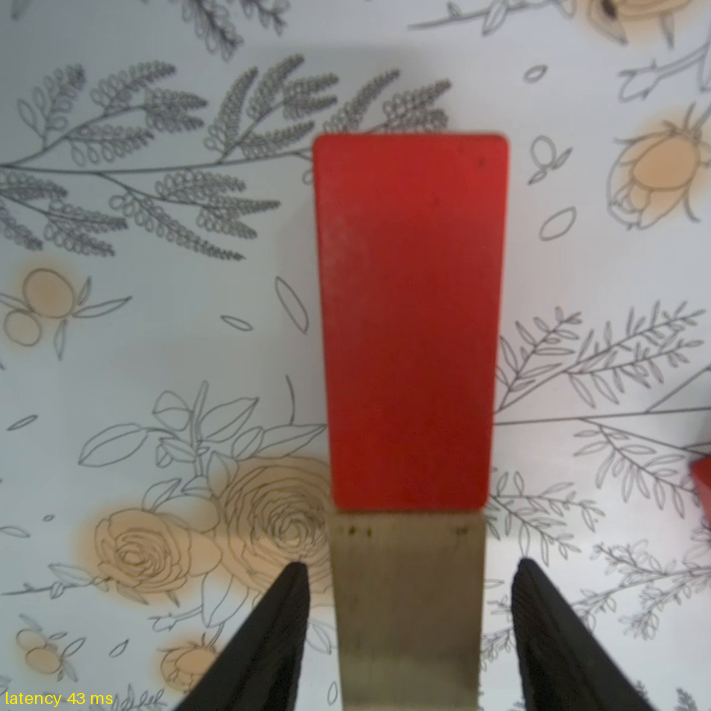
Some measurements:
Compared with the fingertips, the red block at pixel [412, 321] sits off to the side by 1 mm right.
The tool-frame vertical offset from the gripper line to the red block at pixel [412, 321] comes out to 64 mm up.
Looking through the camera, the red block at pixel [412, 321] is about 63 mm away.
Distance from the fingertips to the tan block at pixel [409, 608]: 19 mm.
